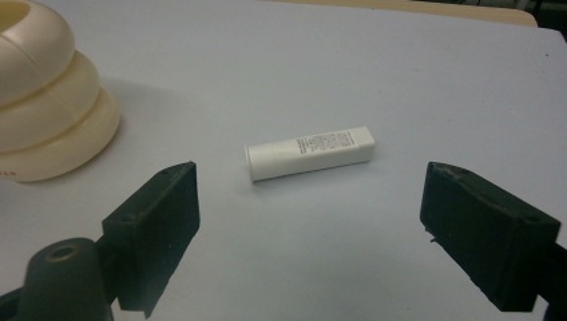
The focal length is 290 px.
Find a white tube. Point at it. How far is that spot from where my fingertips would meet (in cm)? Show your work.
Where the fingertips would meet: pixel (305, 182), depth: about 11.2 cm
White tube: pixel (337, 149), depth: about 19.3 cm
Ahead = object depth - fingertip depth = 19.3 - 11.2 = 8.1 cm
Right of the fingertips: about 2.8 cm
Down from the fingertips: about -1.6 cm
Distance = sqrt(ahead^2 + right^2 + down^2) = sqrt(8.1^2 + 2.8^2 + (-1.6)^2) = 8.7 cm
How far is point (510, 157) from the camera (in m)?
0.203
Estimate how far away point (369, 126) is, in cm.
23.3
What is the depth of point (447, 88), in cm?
25.6
